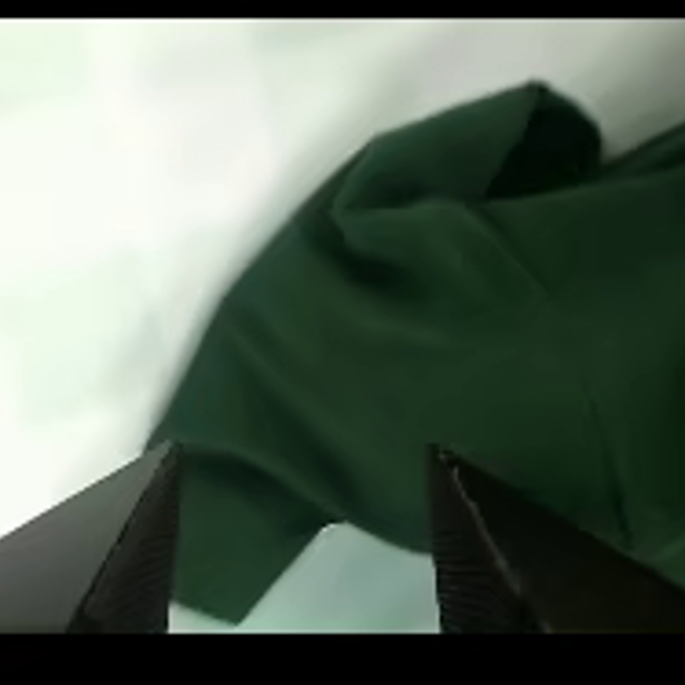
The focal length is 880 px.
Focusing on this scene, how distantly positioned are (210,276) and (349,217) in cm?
4.0

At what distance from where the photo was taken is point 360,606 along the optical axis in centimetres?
28.2

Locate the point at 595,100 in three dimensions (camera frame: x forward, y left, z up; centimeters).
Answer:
(25.4, -7.2, 6.9)

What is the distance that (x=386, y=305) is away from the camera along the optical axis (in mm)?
251

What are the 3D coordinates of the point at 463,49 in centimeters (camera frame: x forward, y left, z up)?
(23.6, -3.2, 7.8)

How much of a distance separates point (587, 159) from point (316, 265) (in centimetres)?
8.7

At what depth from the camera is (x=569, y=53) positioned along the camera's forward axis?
24.6cm

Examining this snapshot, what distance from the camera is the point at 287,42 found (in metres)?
0.221

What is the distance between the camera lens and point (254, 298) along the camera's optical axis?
0.238 metres

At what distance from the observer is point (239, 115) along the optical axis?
223mm

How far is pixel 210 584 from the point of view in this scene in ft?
0.860

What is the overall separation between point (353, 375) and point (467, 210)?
0.185 feet

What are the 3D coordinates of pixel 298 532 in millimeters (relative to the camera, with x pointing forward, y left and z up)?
(266, 13, -58)

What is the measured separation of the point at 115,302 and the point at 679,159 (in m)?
0.170

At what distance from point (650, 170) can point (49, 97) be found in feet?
0.564

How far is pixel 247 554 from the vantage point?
262 millimetres

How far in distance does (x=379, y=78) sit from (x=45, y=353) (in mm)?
113

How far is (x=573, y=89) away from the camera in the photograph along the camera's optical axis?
250 millimetres
